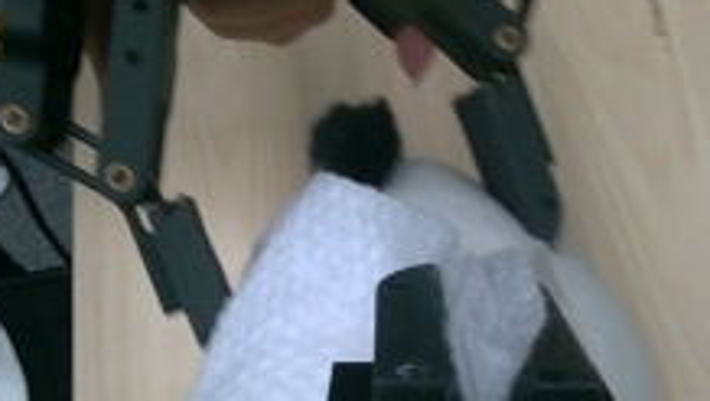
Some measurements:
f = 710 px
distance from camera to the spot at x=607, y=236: 26.8 cm
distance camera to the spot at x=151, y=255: 15.0 cm
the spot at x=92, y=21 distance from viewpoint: 16.6 cm
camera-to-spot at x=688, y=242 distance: 26.2 cm
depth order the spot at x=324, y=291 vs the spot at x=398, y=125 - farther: the spot at x=398, y=125
